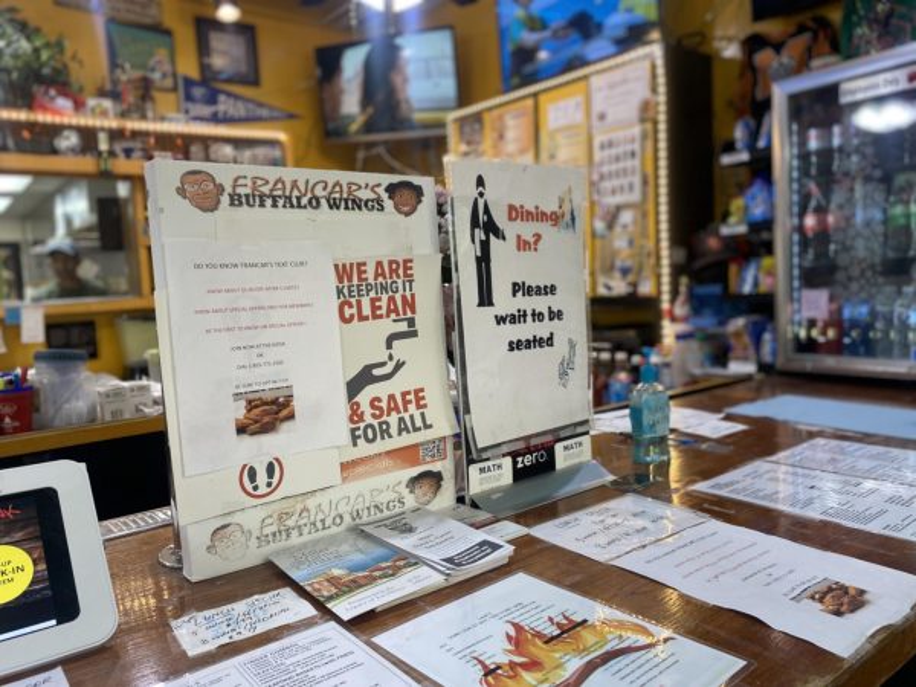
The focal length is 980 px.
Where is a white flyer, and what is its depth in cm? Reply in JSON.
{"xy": [521, 298], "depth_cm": 110.4}
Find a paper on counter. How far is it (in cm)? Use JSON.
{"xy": [616, 527], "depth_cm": 98.5}
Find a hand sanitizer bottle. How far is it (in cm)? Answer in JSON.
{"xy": [649, 406], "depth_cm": 117.2}
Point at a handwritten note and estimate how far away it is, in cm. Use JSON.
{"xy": [238, 620], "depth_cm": 82.9}
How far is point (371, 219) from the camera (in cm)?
99.8
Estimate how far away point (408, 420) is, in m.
1.012
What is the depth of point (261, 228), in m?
0.925
